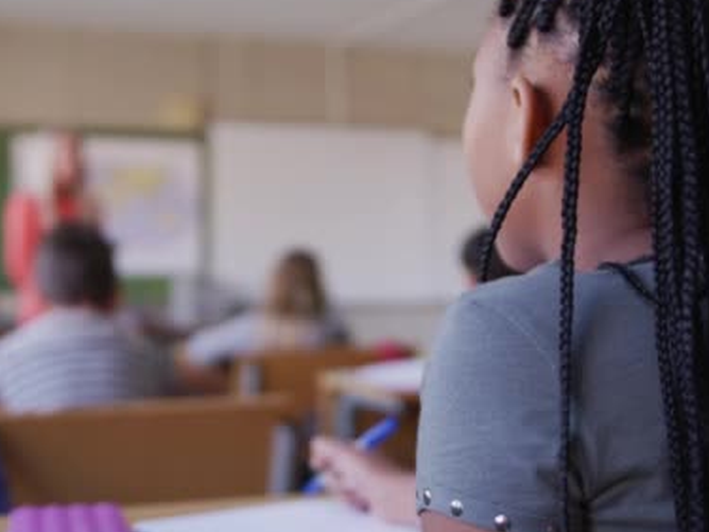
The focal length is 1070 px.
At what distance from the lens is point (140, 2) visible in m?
6.11

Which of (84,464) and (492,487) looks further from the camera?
(84,464)

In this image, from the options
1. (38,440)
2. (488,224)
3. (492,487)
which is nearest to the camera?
(492,487)

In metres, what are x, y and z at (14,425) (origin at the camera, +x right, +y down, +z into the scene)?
(-0.52, 0.24, 1.62)

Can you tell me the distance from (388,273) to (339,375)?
4.73 m

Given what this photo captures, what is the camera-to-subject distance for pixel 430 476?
0.58 metres

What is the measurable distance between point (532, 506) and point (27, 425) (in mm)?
1238

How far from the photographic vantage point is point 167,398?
233 centimetres

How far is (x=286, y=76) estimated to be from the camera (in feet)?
23.8

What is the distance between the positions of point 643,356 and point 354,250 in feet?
22.4

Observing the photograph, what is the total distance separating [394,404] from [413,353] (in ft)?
3.27

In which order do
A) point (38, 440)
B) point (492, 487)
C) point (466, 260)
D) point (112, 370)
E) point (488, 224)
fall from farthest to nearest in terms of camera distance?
point (466, 260) > point (112, 370) > point (38, 440) > point (488, 224) > point (492, 487)

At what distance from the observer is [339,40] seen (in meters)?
7.28

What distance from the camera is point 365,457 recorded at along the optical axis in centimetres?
93

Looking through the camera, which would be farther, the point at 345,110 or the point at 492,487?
the point at 345,110

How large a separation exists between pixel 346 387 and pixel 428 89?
17.1ft

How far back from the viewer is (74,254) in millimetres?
2204

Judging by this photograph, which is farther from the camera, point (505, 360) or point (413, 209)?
point (413, 209)

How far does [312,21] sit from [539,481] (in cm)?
635

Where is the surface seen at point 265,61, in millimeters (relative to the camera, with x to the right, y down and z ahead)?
(-600, -1378, 7204)

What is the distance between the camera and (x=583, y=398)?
0.56 meters

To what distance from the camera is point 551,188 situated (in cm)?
65

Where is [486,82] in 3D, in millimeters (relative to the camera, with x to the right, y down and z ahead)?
(83, -116, 677)
